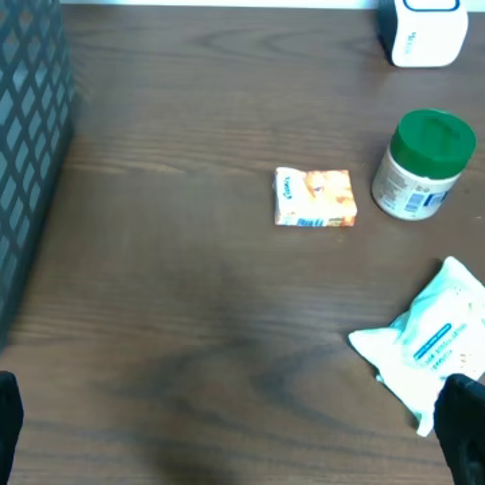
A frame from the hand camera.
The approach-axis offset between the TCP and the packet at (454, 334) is 19.4 cm.
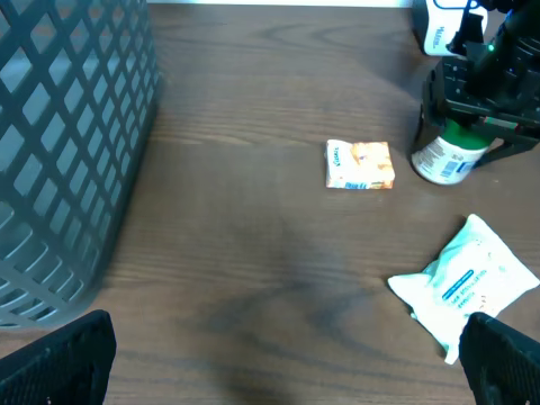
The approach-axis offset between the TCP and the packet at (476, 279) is 19.4 cm.
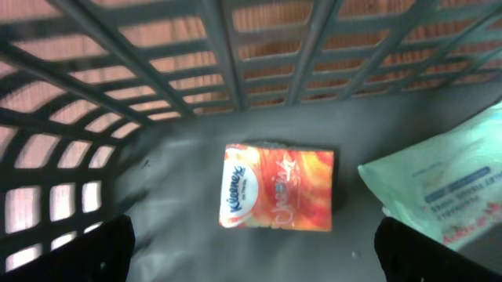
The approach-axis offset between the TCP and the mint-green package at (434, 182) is 7.1 cm.
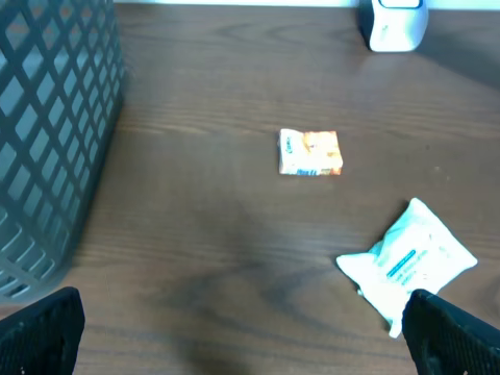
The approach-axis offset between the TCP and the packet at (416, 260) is 19.3 cm.
